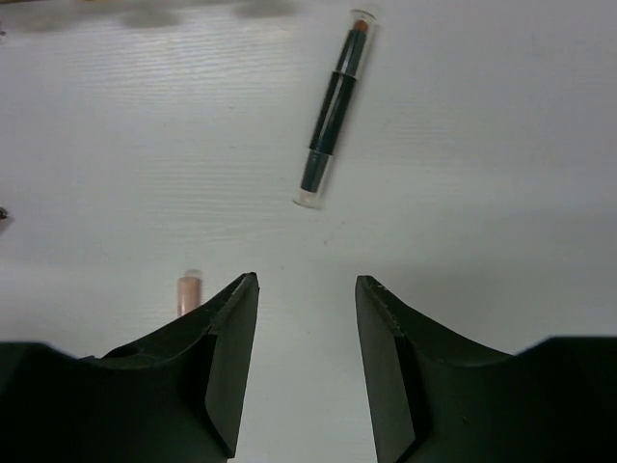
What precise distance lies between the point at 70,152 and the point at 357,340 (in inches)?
9.68

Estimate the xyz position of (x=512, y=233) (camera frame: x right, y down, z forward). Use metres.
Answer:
(0.137, 0.003, 0.250)

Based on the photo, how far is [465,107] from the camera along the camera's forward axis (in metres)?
0.24

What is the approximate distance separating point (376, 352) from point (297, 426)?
22.7cm

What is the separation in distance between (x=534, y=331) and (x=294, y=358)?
17.1 cm

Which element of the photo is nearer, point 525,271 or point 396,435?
point 396,435

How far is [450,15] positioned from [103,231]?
27.5 centimetres

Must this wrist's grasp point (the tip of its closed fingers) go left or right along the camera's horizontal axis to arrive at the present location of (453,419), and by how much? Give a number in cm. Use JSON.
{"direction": "right", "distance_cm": 2.2}

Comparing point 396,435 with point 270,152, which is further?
point 270,152

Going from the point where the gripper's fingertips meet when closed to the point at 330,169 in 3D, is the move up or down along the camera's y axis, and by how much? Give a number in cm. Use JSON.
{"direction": "up", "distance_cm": 6.1}

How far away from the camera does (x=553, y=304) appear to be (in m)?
0.26

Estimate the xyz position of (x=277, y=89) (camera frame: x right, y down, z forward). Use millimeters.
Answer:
(-18, -91, 246)

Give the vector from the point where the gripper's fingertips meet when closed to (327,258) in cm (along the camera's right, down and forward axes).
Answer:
(1.5, 0.0, 11.7)

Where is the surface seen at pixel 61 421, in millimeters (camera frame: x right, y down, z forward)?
(-26, 21, 40)

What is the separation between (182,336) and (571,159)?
0.26m

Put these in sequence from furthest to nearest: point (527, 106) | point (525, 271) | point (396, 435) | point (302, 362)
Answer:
1. point (302, 362)
2. point (525, 271)
3. point (527, 106)
4. point (396, 435)

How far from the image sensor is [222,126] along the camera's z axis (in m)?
0.25

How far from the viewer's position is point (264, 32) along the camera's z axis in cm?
23.9

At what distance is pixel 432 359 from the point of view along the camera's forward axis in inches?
2.51

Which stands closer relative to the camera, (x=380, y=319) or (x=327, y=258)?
(x=380, y=319)

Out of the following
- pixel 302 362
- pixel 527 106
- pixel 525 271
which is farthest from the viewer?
pixel 302 362

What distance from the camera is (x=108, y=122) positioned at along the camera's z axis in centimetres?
26.1

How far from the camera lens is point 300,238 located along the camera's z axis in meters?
0.27

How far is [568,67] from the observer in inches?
8.91

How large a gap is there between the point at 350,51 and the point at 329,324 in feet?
0.60

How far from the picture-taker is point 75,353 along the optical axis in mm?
304

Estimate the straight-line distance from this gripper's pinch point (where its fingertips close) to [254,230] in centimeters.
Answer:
12.5
